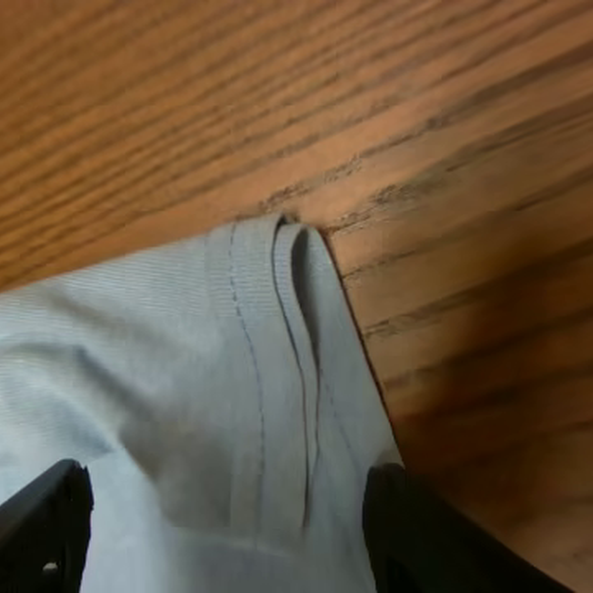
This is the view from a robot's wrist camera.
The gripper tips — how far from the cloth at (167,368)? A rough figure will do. Estimated at 0.03 metres.
